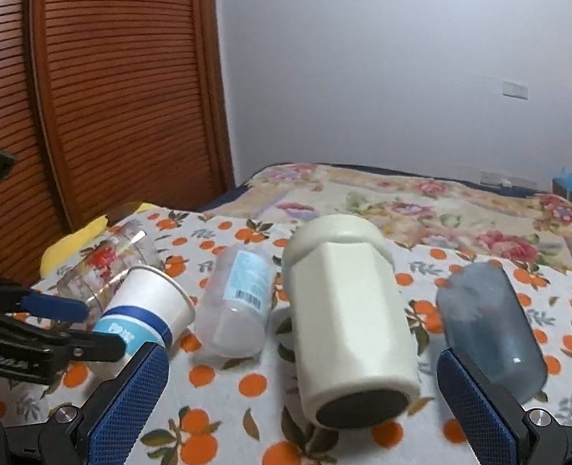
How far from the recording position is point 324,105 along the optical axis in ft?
6.783

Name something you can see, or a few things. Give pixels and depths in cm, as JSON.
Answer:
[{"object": "cream ceramic cup", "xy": [343, 320], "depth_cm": 17.3}, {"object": "grey-blue cup", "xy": [492, 325], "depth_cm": 17.3}, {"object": "paper cup", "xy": [148, 309], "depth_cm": 21.8}]

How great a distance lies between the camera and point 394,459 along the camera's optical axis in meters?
0.156

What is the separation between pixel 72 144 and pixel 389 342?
2.943 ft

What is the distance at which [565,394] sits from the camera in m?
0.161

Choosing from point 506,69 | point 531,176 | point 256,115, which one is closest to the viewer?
point 506,69

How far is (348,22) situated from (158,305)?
6.897 feet

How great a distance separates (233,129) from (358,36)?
45.39 inches

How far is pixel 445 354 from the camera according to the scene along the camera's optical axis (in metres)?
0.099

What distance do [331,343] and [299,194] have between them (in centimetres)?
102.3

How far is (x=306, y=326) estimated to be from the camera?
18.7 cm

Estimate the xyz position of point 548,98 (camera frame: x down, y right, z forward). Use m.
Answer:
(-0.875, 1.603, 1.416)

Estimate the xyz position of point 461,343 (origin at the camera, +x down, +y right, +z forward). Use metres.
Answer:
(0.073, 0.117, 0.186)

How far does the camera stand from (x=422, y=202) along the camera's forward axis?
1.101 metres

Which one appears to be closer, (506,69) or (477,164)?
(506,69)

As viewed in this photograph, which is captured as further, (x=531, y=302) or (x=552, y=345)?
(x=531, y=302)

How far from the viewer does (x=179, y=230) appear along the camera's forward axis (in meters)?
0.439

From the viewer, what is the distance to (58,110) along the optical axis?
2.158ft
